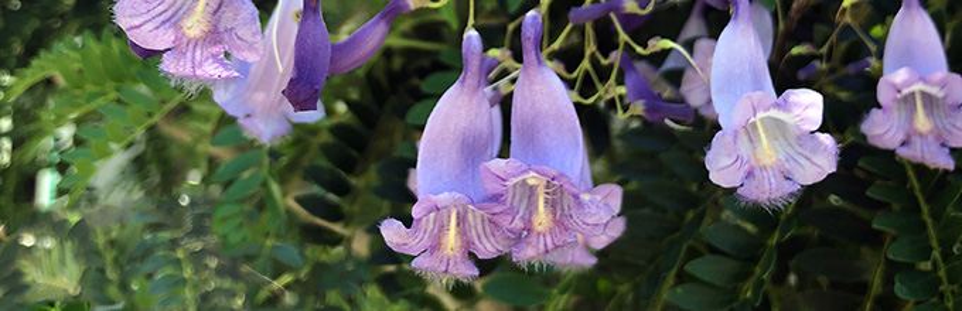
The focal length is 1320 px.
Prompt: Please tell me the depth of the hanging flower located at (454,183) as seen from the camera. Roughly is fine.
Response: Approximately 25 cm.

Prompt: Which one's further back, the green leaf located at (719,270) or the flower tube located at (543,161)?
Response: The green leaf is the farther one.

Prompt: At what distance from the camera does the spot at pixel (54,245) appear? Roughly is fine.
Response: The spot at pixel (54,245) sits about 33 cm away.

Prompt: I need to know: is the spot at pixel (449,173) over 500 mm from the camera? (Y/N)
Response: N

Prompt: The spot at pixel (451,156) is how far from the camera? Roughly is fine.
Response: The camera is 25 cm from the spot at pixel (451,156).

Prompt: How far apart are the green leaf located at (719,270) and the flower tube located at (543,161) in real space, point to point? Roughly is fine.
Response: Approximately 8 cm.

